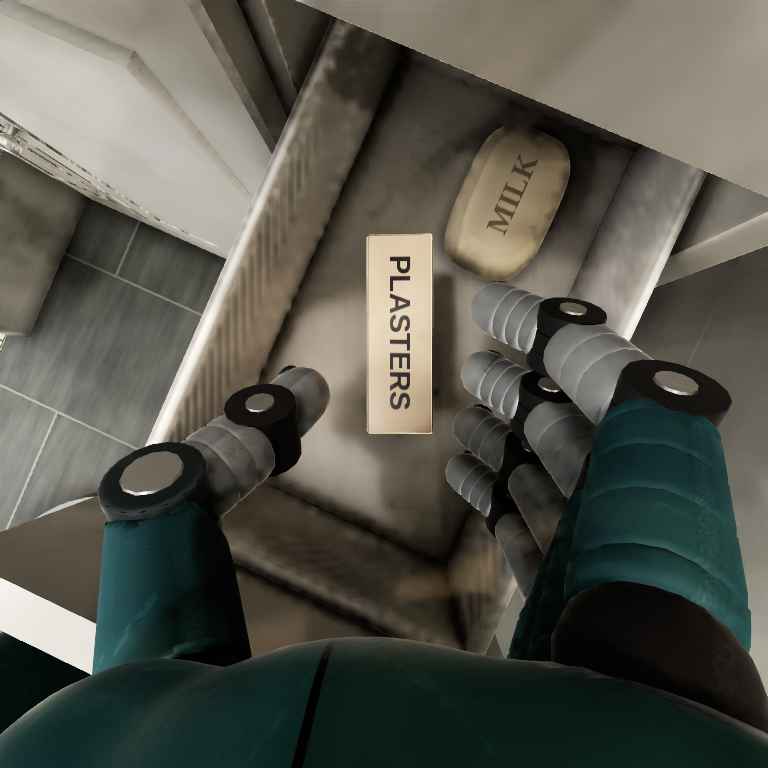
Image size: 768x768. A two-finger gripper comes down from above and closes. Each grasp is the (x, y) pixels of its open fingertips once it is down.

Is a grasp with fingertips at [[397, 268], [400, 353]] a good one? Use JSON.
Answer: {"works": false, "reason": "too_narrow"}

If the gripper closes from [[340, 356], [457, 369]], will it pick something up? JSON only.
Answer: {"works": true}

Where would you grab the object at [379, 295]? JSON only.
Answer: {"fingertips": [[347, 341], [451, 341]]}

